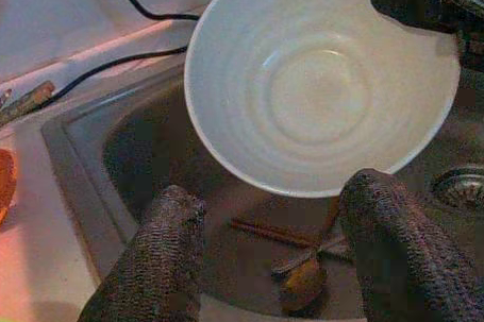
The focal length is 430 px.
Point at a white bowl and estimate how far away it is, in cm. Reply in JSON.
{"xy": [312, 89], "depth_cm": 29.8}
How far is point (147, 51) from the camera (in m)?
0.506
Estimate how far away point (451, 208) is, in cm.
50.4
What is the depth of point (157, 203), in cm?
9.2
